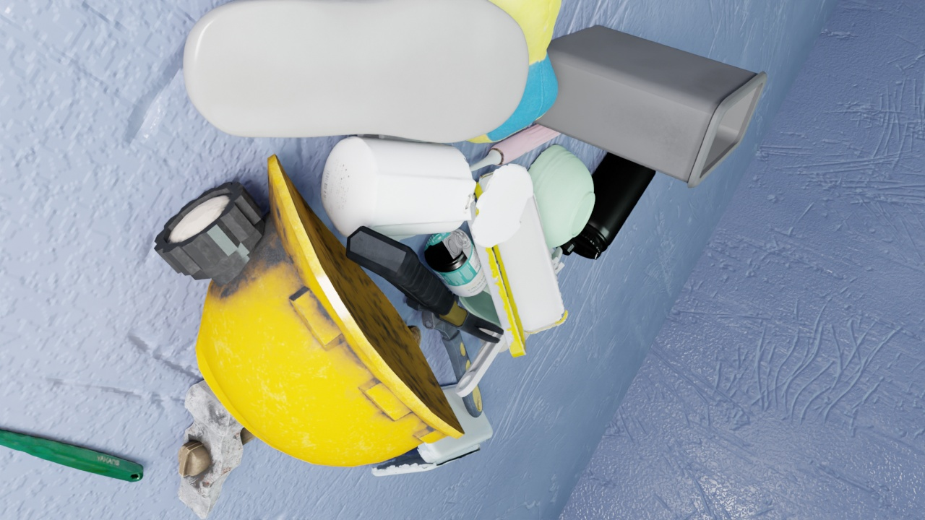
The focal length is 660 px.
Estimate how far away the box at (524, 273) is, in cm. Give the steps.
Edge pixels: (480, 179), (525, 352)
True span across the line of sight ≈ 20.9 cm
Span in the image = √((525 - 480)² + (352 - 179)²) = 179 px
Depth = focal length × true span / span in the image = 660 × 20.9 / 179 = 77.1 cm
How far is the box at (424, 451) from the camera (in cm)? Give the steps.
Edge pixels: (453, 390), (375, 475)
True span across the line of sight ≈ 16.2 cm
Span in the image = √((453 - 375)² + (475 - 390)²) = 115 px
Depth = focal length × true span / span in the image = 660 × 16.2 / 115 = 93.0 cm
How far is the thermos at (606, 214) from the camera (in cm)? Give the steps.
Edge pixels: (627, 159), (566, 255)
True span across the line of sight ≈ 18.4 cm
Span in the image = √((627 - 566)² + (255 - 159)²) = 114 px
Depth = focal length × true span / span in the image = 660 × 18.4 / 114 = 106.5 cm
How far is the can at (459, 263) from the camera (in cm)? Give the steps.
Edge pixels: (442, 233), (465, 297)
True span across the line of sight ≈ 7.8 cm
Span in the image = √((465 - 442)² + (297 - 233)²) = 68 px
Depth = focal length × true span / span in the image = 660 × 7.8 / 68 = 75.7 cm
